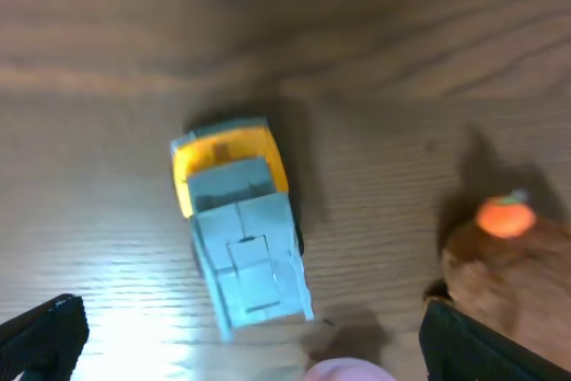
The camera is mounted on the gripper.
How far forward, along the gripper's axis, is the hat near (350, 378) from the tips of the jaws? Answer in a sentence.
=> The gripper's remaining advance to be level with the hat near (350, 378) is 9.1 cm.
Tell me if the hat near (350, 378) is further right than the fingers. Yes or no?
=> yes
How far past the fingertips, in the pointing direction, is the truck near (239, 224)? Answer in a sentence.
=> In the pointing direction, the distance still to close between the jaws and the truck near (239, 224) is 6.2 cm.
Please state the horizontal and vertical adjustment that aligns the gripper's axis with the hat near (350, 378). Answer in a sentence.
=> The sideways and vertical offset from the gripper's axis to the hat near (350, 378) is 6.7 cm right and 13.5 cm down.
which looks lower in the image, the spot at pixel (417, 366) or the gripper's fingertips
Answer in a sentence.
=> In the image, the spot at pixel (417, 366) appears lower than the gripper's fingertips.
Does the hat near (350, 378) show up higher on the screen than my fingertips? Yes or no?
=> No.
